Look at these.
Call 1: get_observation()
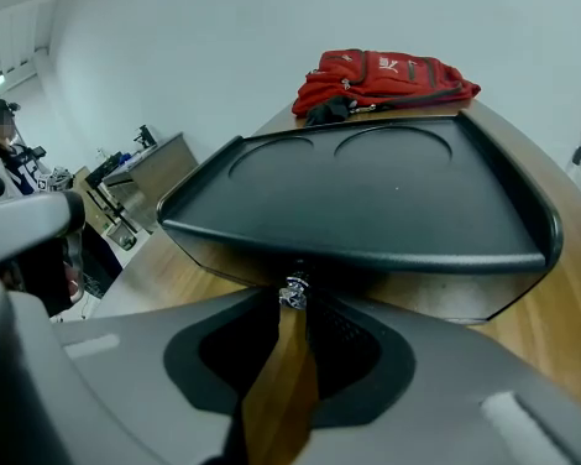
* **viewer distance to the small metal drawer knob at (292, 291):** 109 millimeters.
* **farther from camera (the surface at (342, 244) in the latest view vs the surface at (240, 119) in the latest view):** The surface at (240, 119) in the latest view.
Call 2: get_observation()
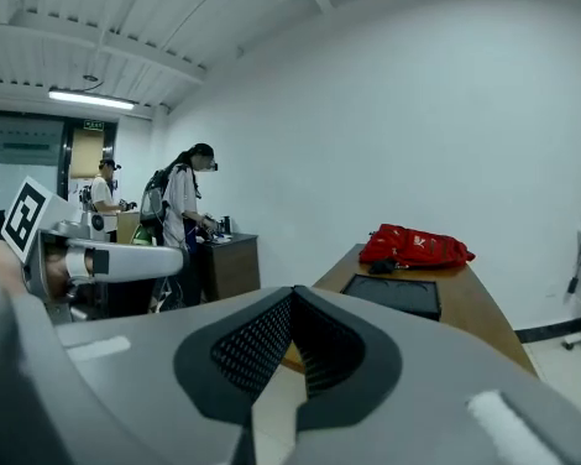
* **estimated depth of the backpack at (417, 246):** 747 millimeters.
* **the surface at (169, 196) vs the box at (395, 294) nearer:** The box at (395, 294).
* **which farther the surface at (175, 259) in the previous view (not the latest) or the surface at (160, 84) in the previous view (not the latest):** The surface at (160, 84) in the previous view (not the latest).
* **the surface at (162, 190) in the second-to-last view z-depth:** 1075 millimeters.
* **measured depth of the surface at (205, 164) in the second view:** 1275 millimeters.
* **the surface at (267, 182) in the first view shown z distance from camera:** 134 millimeters.
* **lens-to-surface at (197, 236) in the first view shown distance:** 129 millimeters.
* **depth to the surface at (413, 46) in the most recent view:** 705 millimeters.
